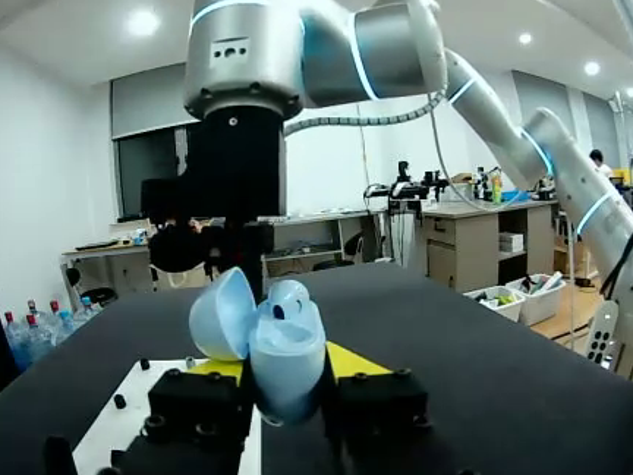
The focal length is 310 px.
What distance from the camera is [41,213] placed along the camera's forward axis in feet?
5.740

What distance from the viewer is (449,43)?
100.31 inches

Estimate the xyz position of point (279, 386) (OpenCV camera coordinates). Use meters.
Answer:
(-0.011, 0.048, 0.091)

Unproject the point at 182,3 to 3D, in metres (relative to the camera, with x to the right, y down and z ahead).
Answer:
(-0.953, -1.750, 1.645)

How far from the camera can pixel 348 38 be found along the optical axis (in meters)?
0.247

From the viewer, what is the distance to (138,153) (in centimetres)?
279.7

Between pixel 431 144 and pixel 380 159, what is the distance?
0.584 m

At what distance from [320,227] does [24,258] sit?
98.79 inches

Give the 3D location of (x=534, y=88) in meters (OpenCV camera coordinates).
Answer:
(3.047, -1.969, 3.077)

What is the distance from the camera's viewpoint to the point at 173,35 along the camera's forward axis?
2048 millimetres

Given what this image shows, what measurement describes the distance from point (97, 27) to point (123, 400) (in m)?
2.676

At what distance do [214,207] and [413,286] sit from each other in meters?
0.439

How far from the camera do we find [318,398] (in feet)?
0.318

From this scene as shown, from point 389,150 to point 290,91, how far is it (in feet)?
9.468

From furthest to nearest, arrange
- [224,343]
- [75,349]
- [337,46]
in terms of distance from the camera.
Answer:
[75,349] > [337,46] > [224,343]

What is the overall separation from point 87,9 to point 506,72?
449.1cm

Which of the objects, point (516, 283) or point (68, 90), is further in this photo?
point (68, 90)

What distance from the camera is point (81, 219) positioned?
92.41 inches

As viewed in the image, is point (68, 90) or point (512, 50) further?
point (512, 50)

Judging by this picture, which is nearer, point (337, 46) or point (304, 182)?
point (337, 46)

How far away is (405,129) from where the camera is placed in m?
2.874

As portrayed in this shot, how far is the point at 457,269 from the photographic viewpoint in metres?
1.696

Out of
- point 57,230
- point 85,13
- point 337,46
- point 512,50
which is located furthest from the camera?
point 512,50
